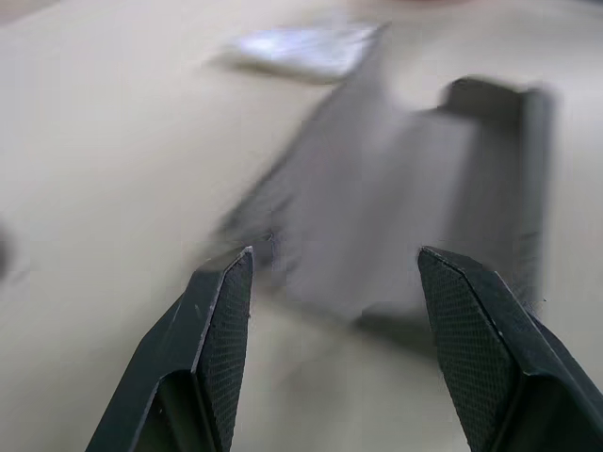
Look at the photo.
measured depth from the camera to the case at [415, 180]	182 millimeters.
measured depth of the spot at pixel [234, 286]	82 millimeters.
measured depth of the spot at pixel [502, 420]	61 millimeters.
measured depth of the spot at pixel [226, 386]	71 millimeters.
